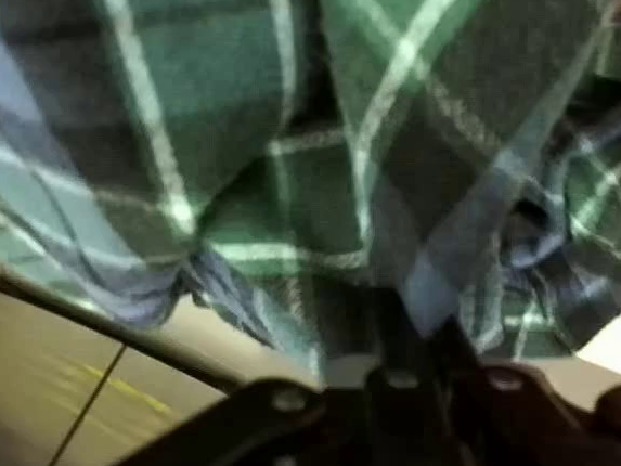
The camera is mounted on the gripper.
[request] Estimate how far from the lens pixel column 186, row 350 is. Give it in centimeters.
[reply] 223.1 centimeters
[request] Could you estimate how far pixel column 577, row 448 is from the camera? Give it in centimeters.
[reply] 10.3 centimeters
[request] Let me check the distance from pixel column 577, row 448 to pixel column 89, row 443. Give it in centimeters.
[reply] 207.6 centimeters
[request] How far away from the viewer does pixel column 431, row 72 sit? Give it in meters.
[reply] 0.148 meters
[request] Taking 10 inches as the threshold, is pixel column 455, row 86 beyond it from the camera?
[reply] no
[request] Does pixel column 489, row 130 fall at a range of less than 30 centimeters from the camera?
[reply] yes
